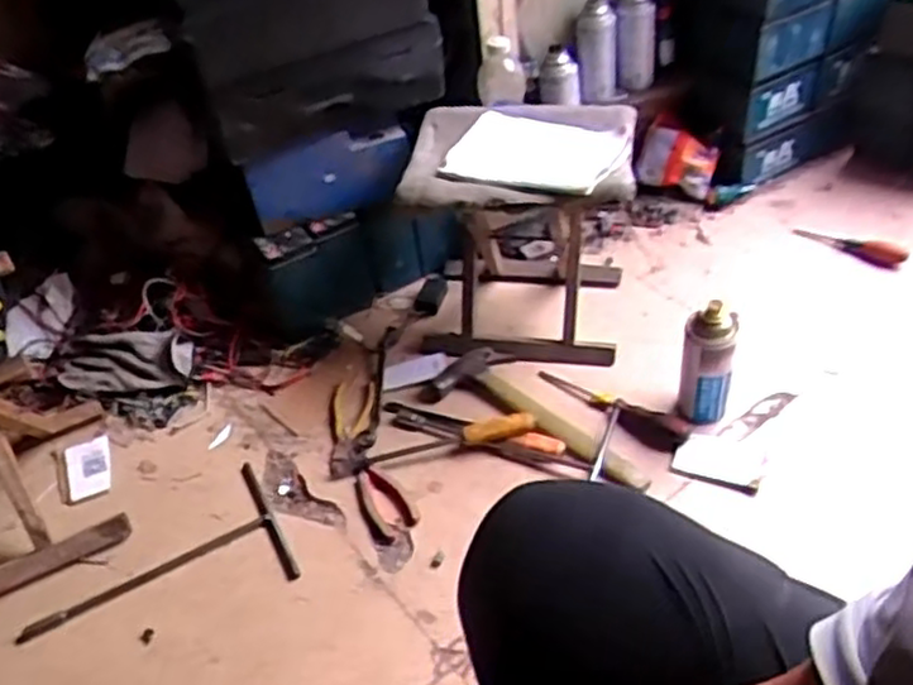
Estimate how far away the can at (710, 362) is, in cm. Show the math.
Edges: (715, 299), (698, 426)
True size ≈ 16.1 cm
Size in pixels = √((715 − 698)² + (426 − 299)²) = 128 px
Focal length ≈ 880 px
Distance = focal length × true size ÷ size in pixels = 880 × 16.1 ÷ 128 = 110.7 cm
